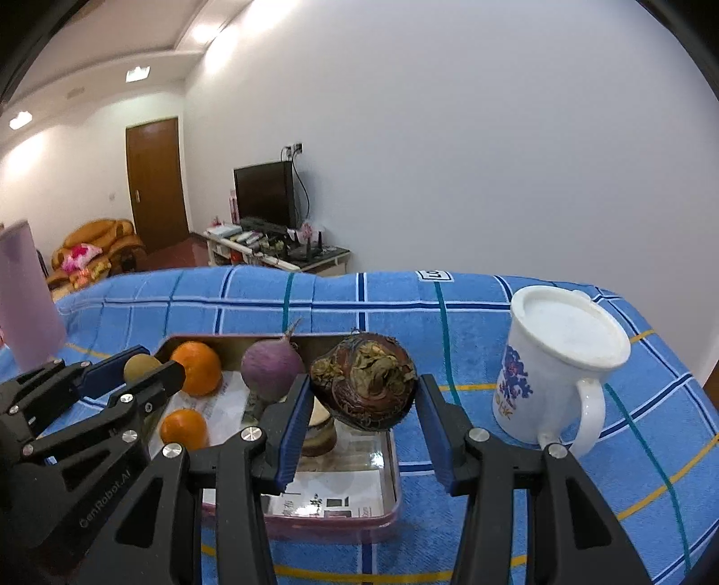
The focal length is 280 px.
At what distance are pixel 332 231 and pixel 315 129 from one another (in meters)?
0.662

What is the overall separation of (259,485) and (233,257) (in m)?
2.180

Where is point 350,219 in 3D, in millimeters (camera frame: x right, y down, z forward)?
(-69, -503, 1483)

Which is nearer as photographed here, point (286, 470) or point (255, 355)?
point (286, 470)

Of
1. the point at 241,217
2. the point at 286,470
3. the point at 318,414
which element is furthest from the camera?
the point at 241,217

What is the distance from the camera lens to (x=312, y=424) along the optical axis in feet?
0.508

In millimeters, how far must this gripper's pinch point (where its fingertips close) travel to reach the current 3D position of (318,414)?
53

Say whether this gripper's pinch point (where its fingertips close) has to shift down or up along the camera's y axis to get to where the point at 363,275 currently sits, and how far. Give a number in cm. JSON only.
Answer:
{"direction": "up", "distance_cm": 7.3}

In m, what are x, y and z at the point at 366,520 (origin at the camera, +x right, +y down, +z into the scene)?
(0.002, 0.094, 0.097)

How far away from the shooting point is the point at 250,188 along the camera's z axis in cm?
178.5

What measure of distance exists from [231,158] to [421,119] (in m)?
1.985

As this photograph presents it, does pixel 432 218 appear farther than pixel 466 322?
Yes

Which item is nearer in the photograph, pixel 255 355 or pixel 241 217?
pixel 255 355

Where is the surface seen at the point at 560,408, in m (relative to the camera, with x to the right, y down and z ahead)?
(0.130, 0.064, 0.138)

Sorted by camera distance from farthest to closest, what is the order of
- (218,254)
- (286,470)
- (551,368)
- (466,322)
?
(218,254), (466,322), (551,368), (286,470)

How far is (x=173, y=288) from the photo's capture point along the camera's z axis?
28.4 centimetres

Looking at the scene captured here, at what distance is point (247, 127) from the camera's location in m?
1.797

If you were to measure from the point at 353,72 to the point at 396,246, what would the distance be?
100.8 centimetres

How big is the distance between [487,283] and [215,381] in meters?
0.284

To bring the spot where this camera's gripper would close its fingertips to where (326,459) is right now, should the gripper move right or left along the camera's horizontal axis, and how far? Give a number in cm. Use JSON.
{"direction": "left", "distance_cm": 2.6}

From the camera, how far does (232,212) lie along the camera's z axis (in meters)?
2.178

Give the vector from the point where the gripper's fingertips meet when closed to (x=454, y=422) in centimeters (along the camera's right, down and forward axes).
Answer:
(2.8, 0.0, -4.9)

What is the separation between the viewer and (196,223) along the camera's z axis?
11.244ft

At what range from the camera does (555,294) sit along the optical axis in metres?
0.181

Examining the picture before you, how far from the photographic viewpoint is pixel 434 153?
1021 millimetres

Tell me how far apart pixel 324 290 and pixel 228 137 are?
107.26 inches

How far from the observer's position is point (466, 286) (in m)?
0.271
